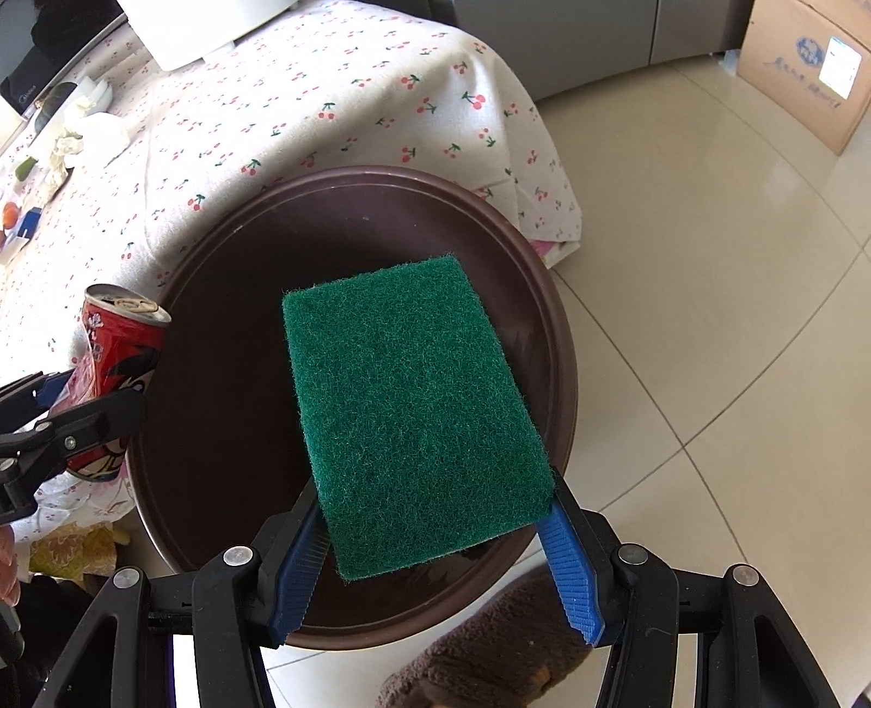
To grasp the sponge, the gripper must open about 0.055 meters.
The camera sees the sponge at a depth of 0.094 meters.
